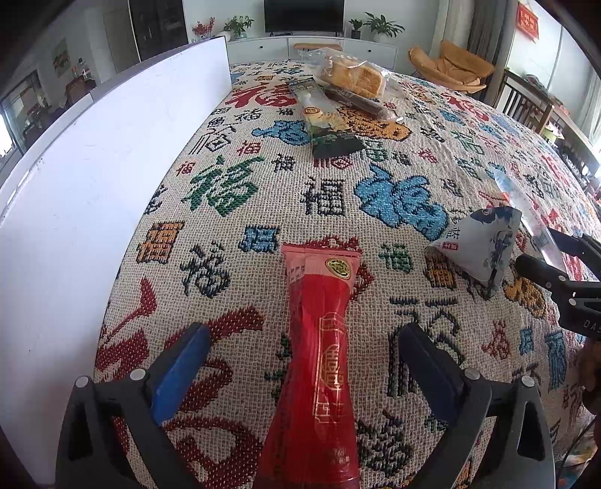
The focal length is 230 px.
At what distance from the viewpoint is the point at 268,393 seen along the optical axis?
3.82 inches

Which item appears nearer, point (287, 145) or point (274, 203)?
point (274, 203)

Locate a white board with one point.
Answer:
(94, 169)

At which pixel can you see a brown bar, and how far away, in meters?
(357, 102), 0.229 meters

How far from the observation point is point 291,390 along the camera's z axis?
7.3cm

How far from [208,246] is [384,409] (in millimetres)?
137

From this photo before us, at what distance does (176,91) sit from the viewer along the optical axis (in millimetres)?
152

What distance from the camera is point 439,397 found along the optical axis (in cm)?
6.3

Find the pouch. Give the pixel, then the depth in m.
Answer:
[481, 245], 0.106 m

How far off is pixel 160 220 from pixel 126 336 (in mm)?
89

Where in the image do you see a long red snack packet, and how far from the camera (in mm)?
(319, 361), 78 mm

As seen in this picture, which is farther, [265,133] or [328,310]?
[265,133]

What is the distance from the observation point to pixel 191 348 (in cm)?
8.4

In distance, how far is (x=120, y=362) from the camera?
0.096 meters

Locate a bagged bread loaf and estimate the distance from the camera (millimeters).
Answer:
[353,75], 221 millimeters

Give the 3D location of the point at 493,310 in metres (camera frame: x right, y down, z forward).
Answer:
(0.127, 0.035, 0.113)

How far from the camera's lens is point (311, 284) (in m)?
0.098

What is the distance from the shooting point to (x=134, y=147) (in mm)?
123

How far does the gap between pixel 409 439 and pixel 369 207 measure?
146mm

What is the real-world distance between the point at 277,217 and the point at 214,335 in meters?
0.082

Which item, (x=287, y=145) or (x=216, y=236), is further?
(x=287, y=145)

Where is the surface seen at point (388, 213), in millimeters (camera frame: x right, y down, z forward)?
(58, -31, 151)

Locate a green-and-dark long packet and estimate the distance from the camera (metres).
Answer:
(323,120), 0.192 metres
